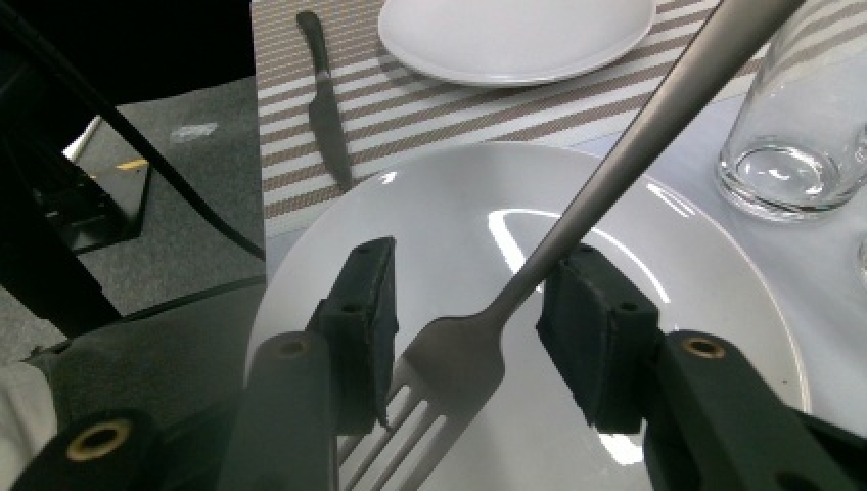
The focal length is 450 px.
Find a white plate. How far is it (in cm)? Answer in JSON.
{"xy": [495, 43], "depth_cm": 32.9}
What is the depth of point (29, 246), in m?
0.405
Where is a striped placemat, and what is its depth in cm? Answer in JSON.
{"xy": [409, 113], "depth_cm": 29.5}
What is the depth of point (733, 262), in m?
0.173
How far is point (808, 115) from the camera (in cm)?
17.1
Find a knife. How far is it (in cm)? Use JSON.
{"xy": [326, 127], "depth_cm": 29.1}
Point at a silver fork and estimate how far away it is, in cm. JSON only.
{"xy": [450, 369], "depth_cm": 10.4}
